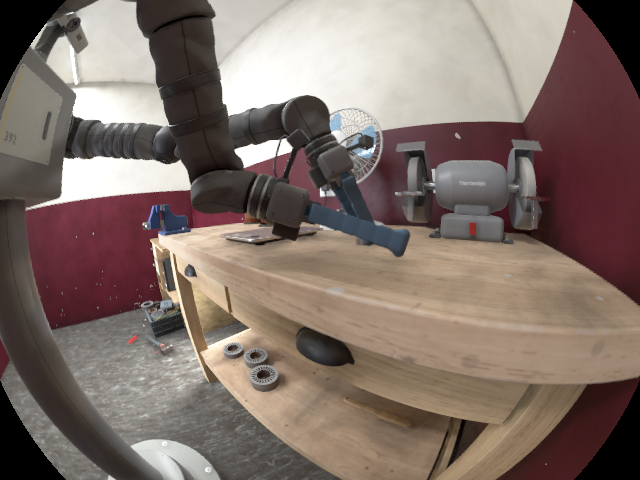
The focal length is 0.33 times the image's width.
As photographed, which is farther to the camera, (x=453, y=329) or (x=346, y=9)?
(x=346, y=9)

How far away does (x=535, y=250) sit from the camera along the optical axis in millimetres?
248

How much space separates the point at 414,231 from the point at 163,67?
2.063 feet

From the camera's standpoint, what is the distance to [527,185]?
26.7 cm

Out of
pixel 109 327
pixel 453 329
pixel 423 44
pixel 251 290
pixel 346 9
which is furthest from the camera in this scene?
pixel 109 327

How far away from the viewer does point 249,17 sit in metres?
0.943

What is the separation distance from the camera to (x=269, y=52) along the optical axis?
3.400ft

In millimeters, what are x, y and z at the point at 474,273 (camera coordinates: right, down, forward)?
(170, 37, 186)

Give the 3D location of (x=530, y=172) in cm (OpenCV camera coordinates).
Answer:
(43.0, -13.8, 26.0)

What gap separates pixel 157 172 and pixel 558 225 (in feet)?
9.337

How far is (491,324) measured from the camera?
9.6 cm

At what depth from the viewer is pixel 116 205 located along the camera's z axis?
142.0cm

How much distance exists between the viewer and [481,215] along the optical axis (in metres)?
0.371

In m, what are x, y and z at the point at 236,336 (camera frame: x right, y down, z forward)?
(-0.496, 0.574, 1.095)

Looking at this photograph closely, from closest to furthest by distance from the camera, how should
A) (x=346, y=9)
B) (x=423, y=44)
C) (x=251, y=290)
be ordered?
1. (x=251, y=290)
2. (x=423, y=44)
3. (x=346, y=9)

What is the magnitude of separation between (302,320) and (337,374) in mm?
134

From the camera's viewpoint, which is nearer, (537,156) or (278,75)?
(537,156)

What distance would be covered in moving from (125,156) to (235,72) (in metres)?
1.620

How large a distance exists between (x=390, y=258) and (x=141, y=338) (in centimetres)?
199.3

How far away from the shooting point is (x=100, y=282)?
1.289 m

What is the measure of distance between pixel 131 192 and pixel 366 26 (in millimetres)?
2441

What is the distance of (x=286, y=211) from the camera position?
243 mm

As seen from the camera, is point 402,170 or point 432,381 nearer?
point 432,381
